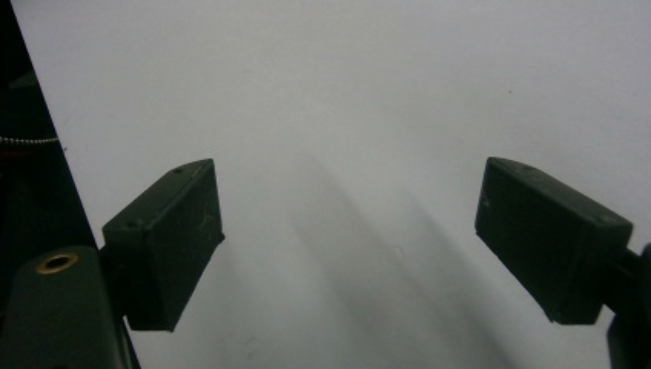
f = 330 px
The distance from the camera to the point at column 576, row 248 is 6.5 centimeters.
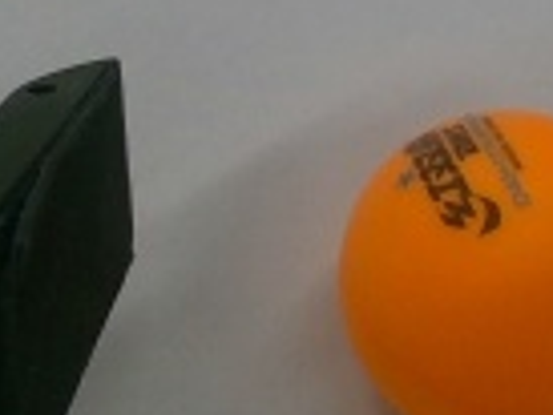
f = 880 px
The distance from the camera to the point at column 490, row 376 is 9.4 centimeters.
